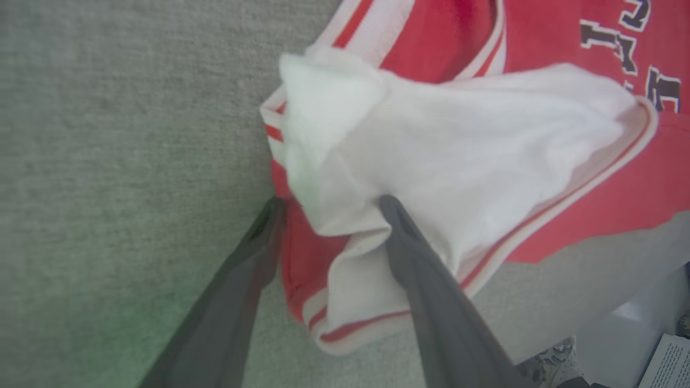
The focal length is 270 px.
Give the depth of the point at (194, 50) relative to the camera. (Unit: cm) 7.7 cm.
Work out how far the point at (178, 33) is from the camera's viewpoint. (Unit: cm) 7.5 cm.
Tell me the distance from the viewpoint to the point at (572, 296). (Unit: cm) 19.2 cm.
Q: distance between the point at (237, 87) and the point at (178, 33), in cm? 2.1 cm.
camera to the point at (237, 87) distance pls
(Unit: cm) 8.2 cm.
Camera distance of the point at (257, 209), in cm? 9.1 cm.
